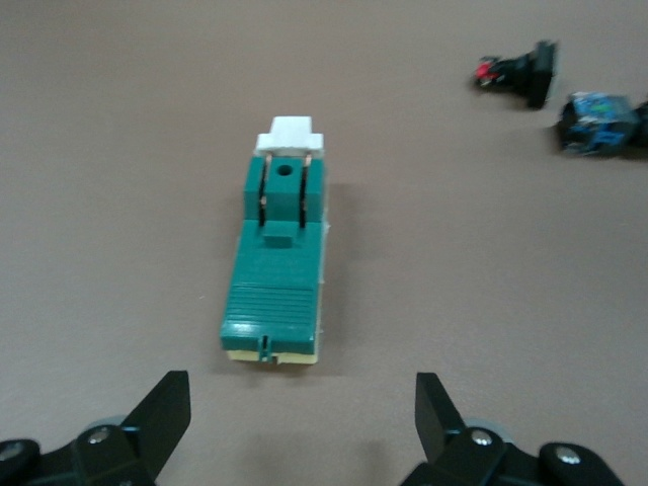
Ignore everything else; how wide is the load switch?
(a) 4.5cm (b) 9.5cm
(a)
